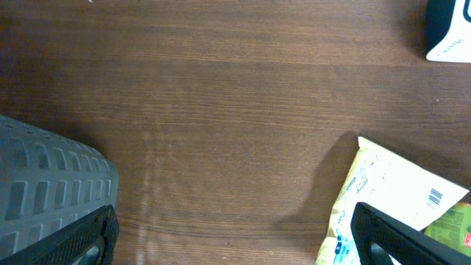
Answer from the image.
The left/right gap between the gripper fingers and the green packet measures 0.259 meters to the right.
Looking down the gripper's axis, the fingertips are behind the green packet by 0.135 meters.
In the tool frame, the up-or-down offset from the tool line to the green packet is 0.160 meters down.
